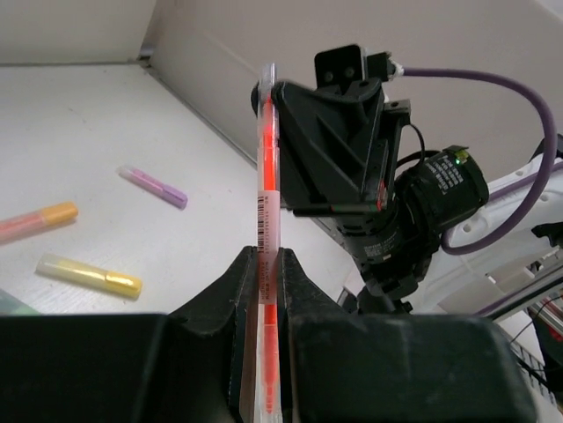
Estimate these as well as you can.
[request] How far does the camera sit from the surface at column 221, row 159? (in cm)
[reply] 74.6 cm
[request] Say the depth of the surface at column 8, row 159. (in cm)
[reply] 46.8 cm
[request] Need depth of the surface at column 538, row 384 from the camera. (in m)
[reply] 0.836 m
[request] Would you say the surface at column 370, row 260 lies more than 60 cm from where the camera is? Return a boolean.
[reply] false
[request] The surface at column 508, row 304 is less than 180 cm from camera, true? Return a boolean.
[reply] true
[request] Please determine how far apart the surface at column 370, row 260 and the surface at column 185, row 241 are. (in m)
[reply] 0.334 m
